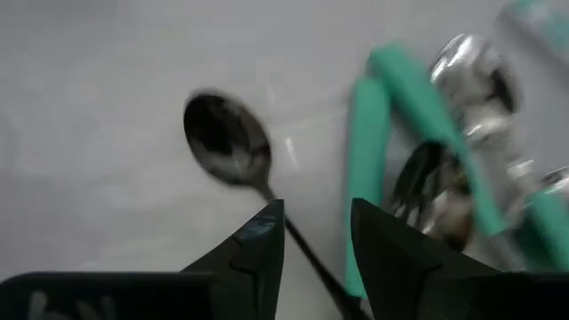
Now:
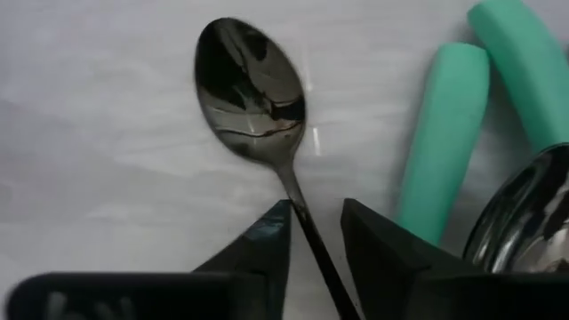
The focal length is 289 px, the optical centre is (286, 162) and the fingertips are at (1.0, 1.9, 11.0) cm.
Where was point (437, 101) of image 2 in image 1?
[357, 120]
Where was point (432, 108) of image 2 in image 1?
[355, 125]
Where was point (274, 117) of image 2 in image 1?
[252, 156]
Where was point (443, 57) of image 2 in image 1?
[358, 91]
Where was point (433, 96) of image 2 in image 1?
[356, 118]
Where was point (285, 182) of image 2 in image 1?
[268, 192]
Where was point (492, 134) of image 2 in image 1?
[399, 133]
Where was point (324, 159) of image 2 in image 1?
[292, 175]
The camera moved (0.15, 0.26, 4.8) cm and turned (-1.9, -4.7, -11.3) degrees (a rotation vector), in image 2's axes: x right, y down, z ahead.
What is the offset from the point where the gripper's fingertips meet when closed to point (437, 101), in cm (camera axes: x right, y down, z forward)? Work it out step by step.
In image 1: (357, 120)
Lens distortion: small
With the camera's turn undone = (357, 120) rotated by (1.9, 4.7, 11.3) degrees = (391, 127)
Shift in x = 391 - 437 = -46 px
Pixels from centre = 391 - 286 = 105 px
Depth = (focal length × move right - pixels from centre × move ahead) / shift = (289 × 0.15 - 105 × 4.8) / (-46) = (43.35 - 504) / (-46) = -460.65 / (-46) = 10.0 cm
Right of the camera = (x - centre x) × depth / focal length = (437 - 286) × 10.0 / 289 = 5.2 cm
Down from the camera = (y - centre y) × depth / focal length = (101 - 162) × 10.0 / 289 = -2.1 cm
Offset = (right, down, depth) - fingertips = (5.2, -2.1, 10.0) - (1.0, 1.9, 11.0) = (4.2, -4.0, -1.0) cm
Between the fingers? no
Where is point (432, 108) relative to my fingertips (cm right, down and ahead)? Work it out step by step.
In image 1: (355, 125)
Lens distortion: small
With the camera's turn undone = (355, 125) rotated by (1.9, 4.7, 11.3) degrees = (388, 131)
Shift in x = 388 - 432 = -44 px
Pixels from centre = 388 - 286 = 102 px
Depth = (focal length × move right - pixels from centre × move ahead) / shift = (289 × 0.15 - 102 × 4.8) / (-44) = (43.35 - 489.6) / (-44) = -446.25 / (-44) = 10.1 cm
Right of the camera = (x - centre x) × depth / focal length = (432 - 286) × 10.1 / 289 = 5.1 cm
Down from the camera = (y - centre y) × depth / focal length = (108 - 162) × 10.1 / 289 = -1.9 cm
Offset = (right, down, depth) - fingertips = (5.1, -1.9, 10.1) - (1.0, 1.9, 11.0) = (4.1, -3.8, -0.9) cm
Between the fingers? no
